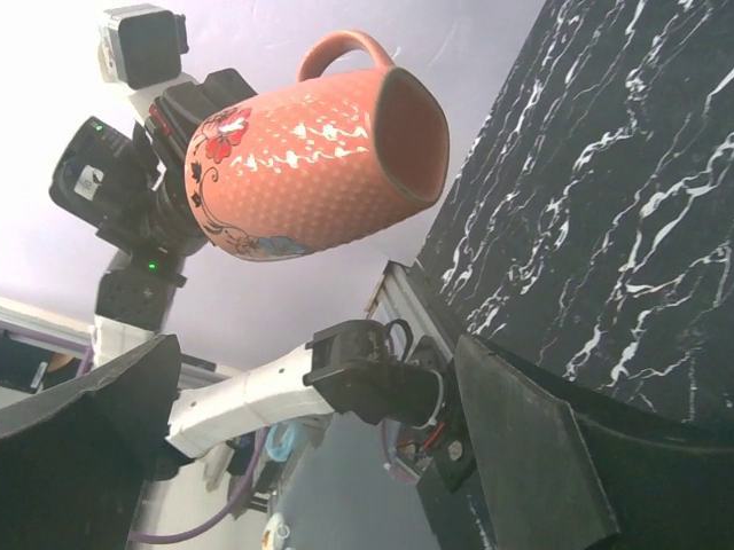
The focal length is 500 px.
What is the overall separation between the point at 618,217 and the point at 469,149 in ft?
1.10

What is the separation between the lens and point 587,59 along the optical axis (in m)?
0.52

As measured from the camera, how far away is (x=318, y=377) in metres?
0.47

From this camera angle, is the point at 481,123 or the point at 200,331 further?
the point at 200,331

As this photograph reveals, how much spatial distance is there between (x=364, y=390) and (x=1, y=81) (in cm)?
62.7

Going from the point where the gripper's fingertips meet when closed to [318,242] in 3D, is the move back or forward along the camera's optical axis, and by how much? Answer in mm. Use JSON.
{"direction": "forward", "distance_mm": 68}

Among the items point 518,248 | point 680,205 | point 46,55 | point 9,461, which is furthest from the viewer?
point 46,55

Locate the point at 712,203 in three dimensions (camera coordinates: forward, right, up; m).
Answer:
(0.335, 0.220, 0.046)

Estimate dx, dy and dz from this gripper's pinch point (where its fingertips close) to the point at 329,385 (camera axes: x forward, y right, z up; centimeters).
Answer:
(32.0, -1.5, -8.5)

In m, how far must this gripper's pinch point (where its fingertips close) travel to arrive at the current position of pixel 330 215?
0.07

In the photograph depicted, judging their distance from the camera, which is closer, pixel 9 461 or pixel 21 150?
pixel 9 461

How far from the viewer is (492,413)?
11.9 centimetres

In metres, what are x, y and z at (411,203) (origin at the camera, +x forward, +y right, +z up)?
(0.192, 0.016, 0.027)

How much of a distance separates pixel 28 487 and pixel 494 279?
50.2cm

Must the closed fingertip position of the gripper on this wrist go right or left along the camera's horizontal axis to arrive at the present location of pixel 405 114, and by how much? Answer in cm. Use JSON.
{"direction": "right", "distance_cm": 3.5}

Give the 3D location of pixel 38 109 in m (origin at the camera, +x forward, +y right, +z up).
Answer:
(0.641, -0.450, 0.227)

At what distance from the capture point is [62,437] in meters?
0.08

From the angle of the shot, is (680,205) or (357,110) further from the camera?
(680,205)

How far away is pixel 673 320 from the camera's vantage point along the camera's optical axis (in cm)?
33.1

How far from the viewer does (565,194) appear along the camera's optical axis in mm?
475

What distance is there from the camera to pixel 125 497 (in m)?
0.10

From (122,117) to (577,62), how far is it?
57.0cm

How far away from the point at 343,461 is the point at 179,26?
0.61 metres

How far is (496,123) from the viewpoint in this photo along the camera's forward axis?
0.66m

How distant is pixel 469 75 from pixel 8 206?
0.70 metres

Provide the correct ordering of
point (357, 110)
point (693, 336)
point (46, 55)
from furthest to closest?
point (46, 55), point (693, 336), point (357, 110)

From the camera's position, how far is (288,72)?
0.69 meters
